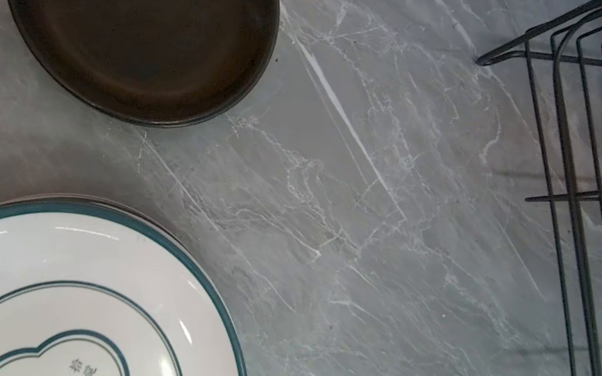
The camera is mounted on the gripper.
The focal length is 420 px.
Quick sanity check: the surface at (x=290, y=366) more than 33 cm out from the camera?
no
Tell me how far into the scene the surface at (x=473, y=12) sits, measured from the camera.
36.2 cm
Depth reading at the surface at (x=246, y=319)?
24.8 cm
